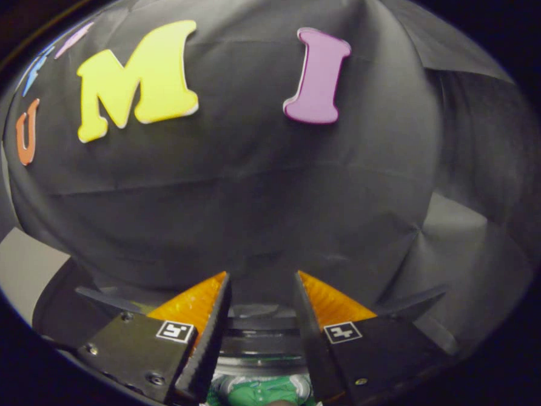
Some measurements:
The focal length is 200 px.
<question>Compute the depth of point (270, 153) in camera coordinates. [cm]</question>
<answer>41.1</answer>
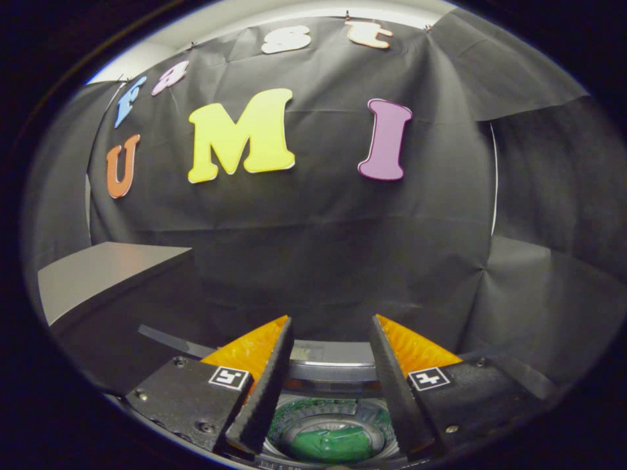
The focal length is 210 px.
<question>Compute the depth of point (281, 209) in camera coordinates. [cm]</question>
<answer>59.5</answer>
